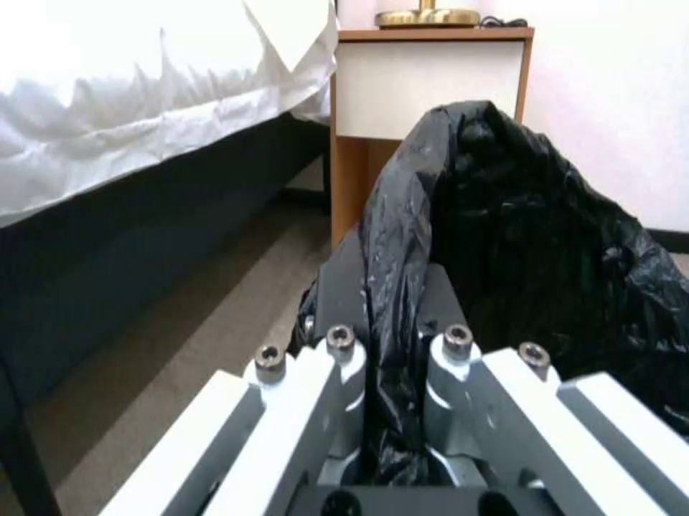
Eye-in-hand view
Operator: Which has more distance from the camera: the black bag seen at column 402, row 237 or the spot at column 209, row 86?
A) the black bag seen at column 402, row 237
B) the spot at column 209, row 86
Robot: B) the spot at column 209, row 86
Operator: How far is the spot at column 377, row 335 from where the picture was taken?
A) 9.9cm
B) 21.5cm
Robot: A) 9.9cm
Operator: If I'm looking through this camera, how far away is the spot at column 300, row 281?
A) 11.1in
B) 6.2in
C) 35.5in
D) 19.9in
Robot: C) 35.5in
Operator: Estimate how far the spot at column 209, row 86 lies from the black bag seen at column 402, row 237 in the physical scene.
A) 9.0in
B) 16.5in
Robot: B) 16.5in
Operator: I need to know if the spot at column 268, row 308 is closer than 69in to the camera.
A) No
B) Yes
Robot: B) Yes
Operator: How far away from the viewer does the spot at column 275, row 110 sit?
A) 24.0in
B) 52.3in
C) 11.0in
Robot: A) 24.0in
